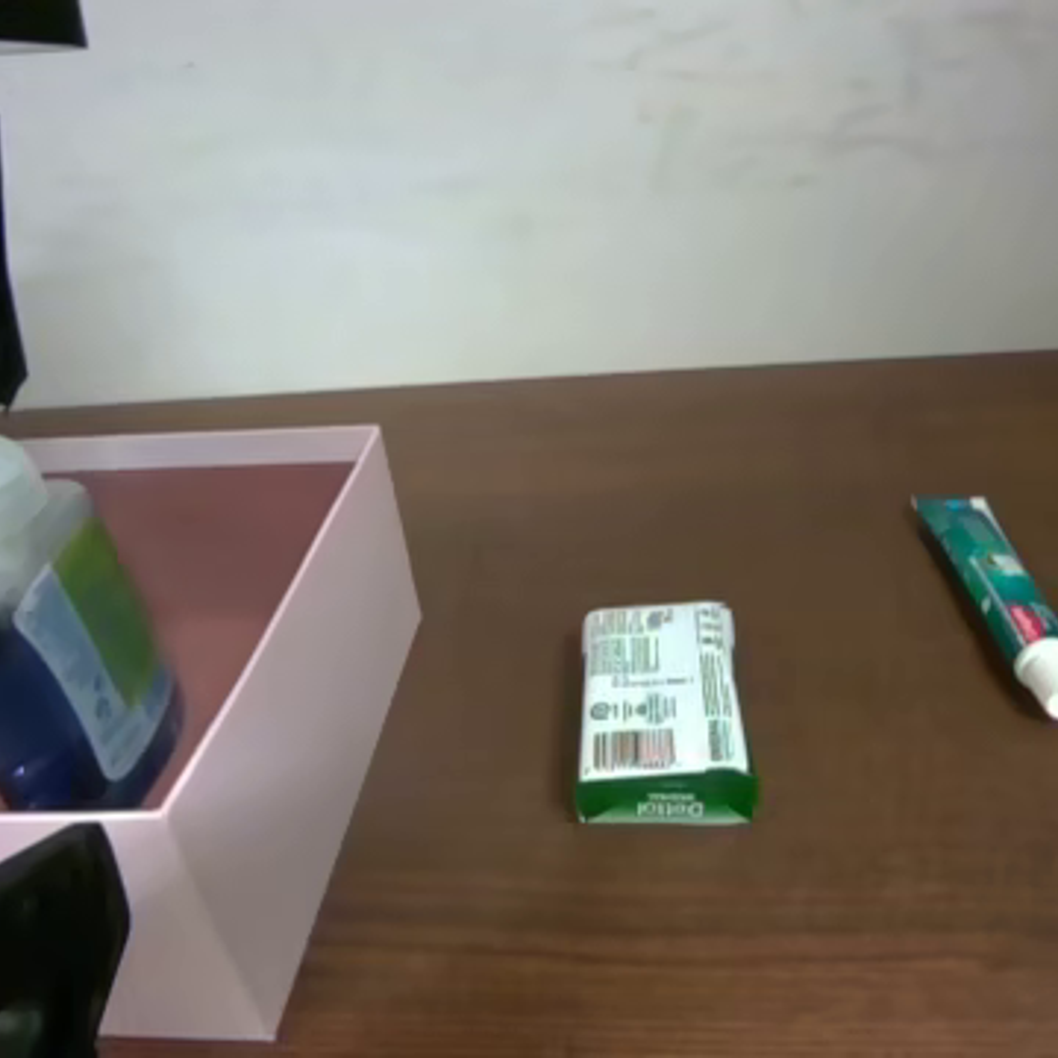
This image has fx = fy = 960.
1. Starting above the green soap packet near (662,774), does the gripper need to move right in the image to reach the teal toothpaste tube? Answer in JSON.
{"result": "yes"}
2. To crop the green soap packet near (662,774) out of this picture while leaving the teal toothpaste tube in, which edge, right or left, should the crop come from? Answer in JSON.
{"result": "left"}
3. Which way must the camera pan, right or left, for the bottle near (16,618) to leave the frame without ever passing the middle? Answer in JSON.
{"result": "right"}
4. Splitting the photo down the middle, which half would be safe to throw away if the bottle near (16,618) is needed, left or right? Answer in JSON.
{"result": "right"}
